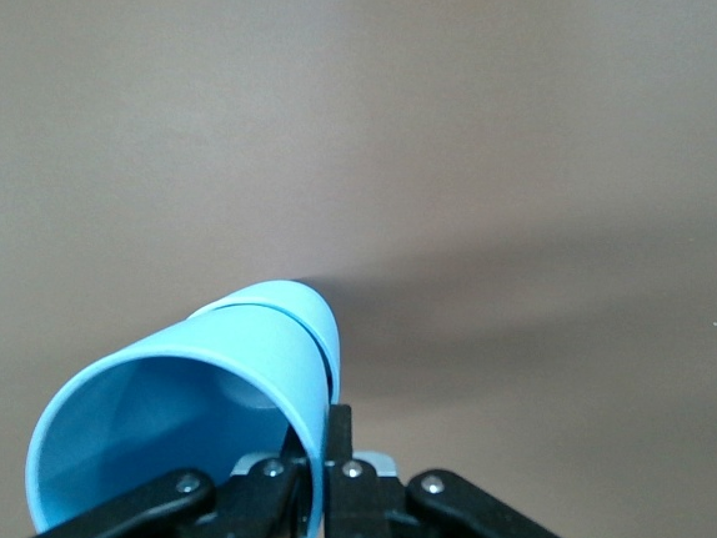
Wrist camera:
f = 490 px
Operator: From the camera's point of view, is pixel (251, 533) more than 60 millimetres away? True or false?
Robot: True
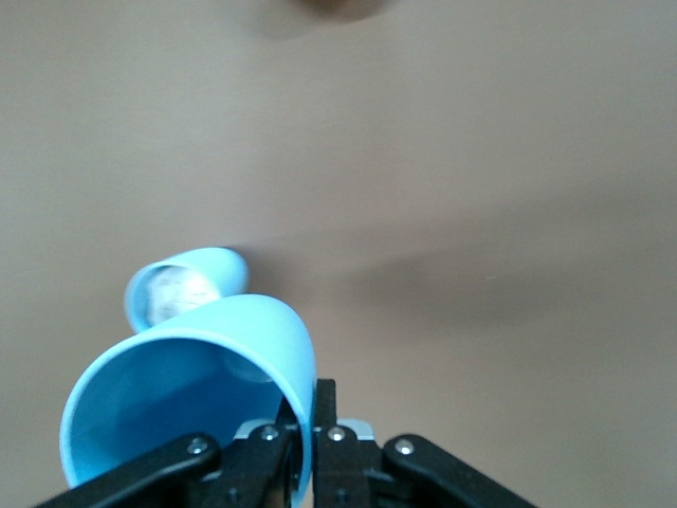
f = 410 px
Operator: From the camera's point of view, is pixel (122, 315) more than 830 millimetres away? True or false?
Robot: False
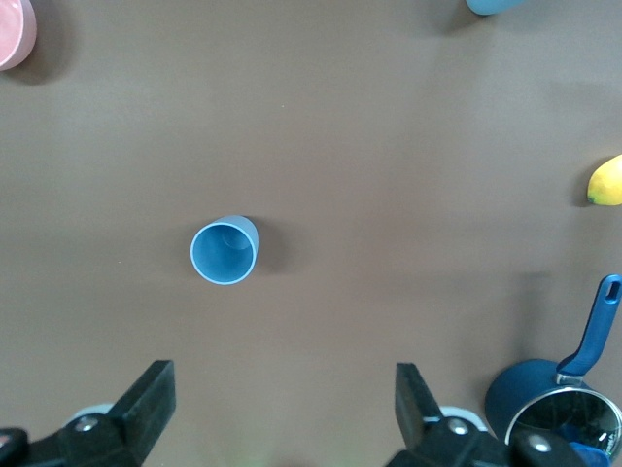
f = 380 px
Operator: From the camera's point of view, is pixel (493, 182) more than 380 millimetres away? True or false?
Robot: True
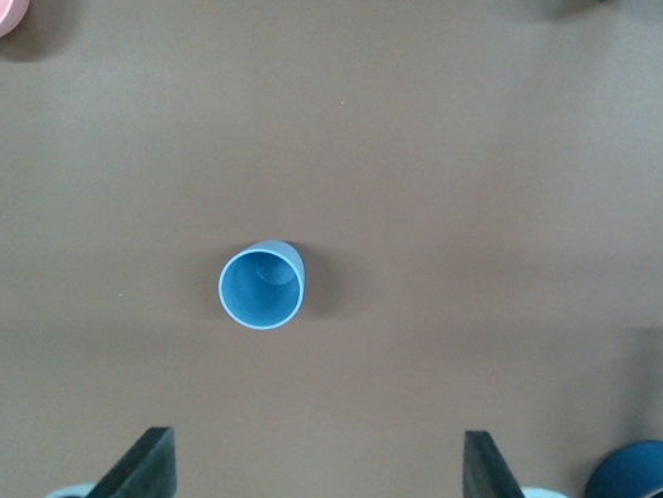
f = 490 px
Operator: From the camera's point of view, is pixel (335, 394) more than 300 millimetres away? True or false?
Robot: True
